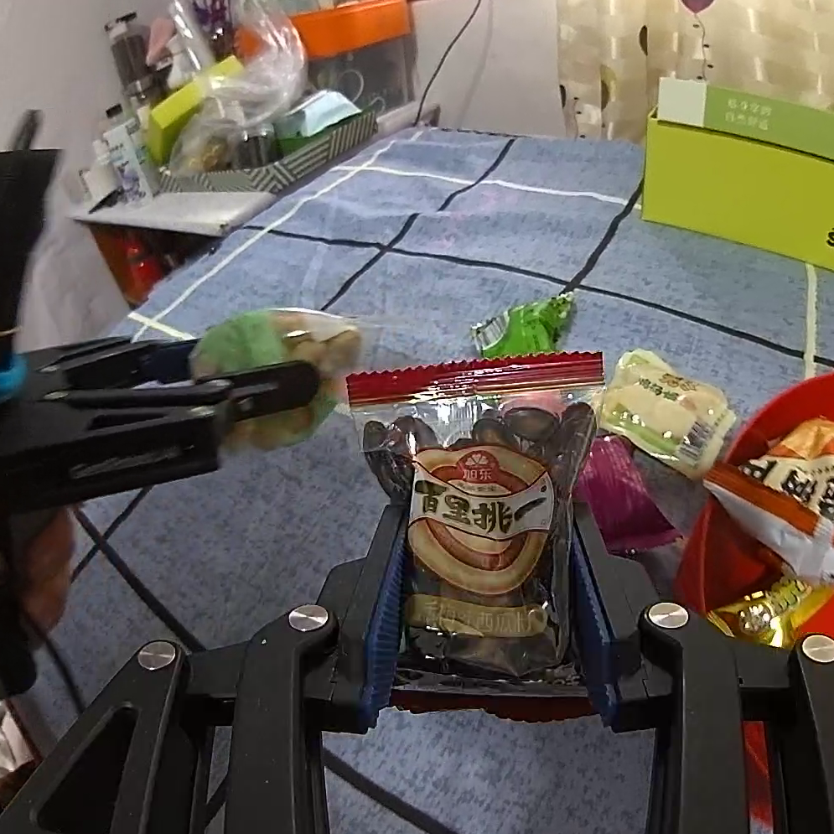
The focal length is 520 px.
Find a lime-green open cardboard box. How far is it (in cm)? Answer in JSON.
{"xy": [796, 200], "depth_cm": 33.1}
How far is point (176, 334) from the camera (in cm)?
37.2
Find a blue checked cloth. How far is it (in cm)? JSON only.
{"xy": [402, 217], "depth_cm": 44.1}
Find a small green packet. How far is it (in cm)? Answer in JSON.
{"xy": [524, 326], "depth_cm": 27.6}
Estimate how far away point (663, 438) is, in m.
0.237
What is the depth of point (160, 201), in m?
0.679
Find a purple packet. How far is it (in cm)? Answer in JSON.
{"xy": [620, 494], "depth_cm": 20.2}
